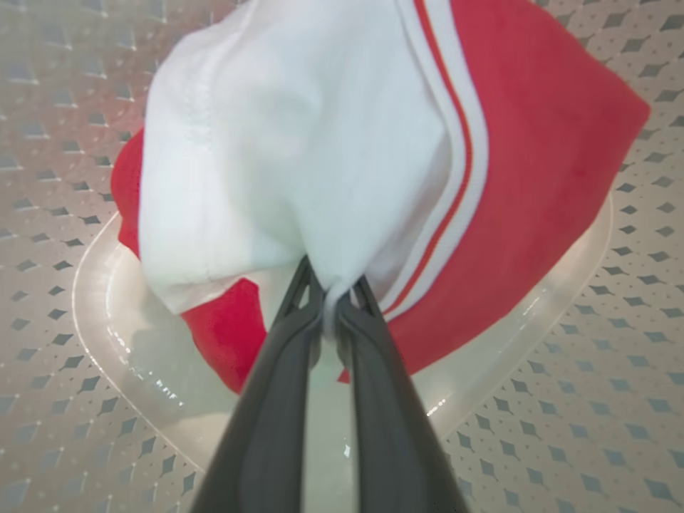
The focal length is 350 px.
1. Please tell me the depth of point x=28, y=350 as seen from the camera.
Approximately 10.6 cm.
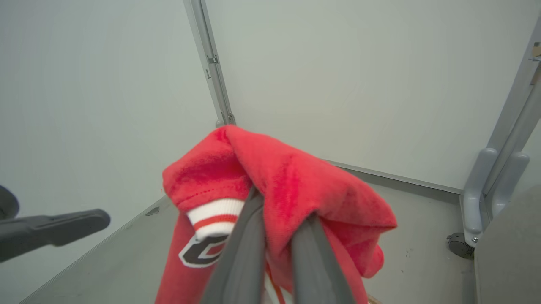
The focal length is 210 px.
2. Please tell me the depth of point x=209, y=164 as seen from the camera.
Approximately 10.3 cm.
